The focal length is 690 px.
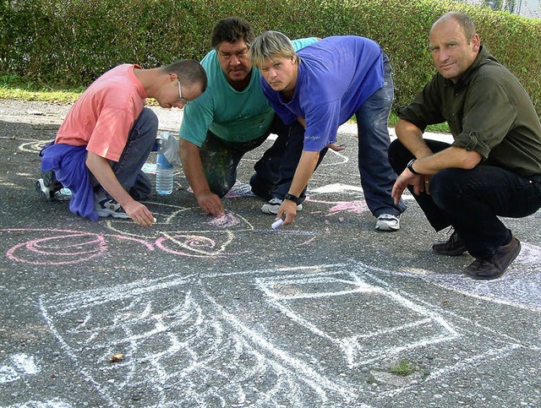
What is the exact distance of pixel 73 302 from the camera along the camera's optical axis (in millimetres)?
3164

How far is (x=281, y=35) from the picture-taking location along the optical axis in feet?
13.1

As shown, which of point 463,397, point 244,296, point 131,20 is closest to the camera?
point 463,397

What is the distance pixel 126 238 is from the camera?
411 cm

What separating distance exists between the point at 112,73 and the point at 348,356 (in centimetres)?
252

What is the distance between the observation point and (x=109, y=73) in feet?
14.6

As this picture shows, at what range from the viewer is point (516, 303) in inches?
136

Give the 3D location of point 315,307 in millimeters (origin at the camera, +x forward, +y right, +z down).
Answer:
(3281, 215, 491)

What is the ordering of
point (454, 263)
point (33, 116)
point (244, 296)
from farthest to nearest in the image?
point (33, 116), point (454, 263), point (244, 296)

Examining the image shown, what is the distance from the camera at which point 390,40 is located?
10.5 m

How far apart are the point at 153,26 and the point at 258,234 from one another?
261 inches

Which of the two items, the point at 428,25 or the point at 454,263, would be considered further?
the point at 428,25

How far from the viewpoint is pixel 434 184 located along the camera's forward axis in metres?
3.71

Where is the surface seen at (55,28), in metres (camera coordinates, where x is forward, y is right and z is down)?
(10.12, -3.16, -2.58)

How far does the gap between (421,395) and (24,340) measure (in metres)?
1.58

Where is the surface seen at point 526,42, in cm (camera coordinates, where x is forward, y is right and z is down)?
(1146, 425, -268)

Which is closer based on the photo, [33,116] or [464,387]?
[464,387]

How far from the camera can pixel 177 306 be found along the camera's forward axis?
10.5 feet

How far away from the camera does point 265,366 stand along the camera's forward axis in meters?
2.69

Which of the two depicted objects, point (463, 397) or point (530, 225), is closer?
point (463, 397)

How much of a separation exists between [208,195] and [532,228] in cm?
231

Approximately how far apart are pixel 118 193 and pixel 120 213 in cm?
50

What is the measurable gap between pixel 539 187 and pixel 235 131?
7.21 feet
